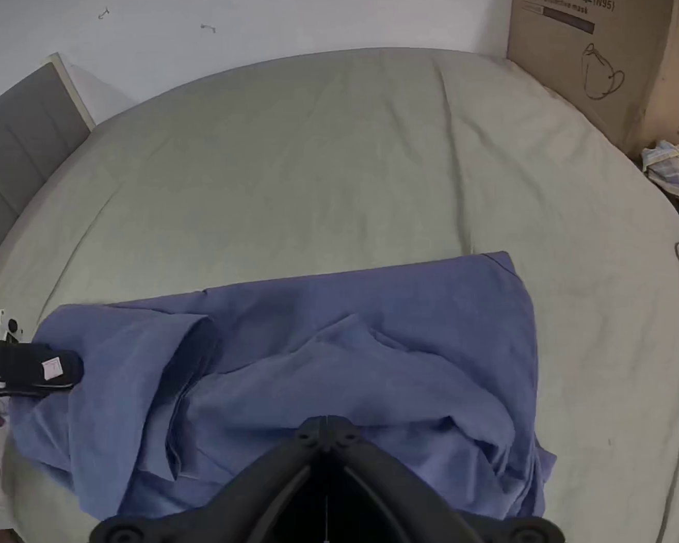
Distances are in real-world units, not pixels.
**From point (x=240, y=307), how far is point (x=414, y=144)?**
Around 10.9 inches.

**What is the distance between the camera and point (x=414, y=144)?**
About 13.2 inches.

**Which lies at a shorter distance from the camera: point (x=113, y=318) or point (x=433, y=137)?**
The nearer one is point (x=113, y=318).

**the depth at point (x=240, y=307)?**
The depth is 8.7 inches.

